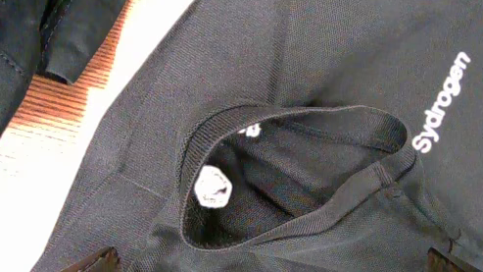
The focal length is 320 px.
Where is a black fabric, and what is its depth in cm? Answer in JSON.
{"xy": [37, 18], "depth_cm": 13.1}
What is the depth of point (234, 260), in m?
0.154
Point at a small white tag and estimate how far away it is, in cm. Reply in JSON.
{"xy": [214, 186], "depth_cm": 13.6}
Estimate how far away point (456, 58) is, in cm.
19.0
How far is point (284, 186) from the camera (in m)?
0.157
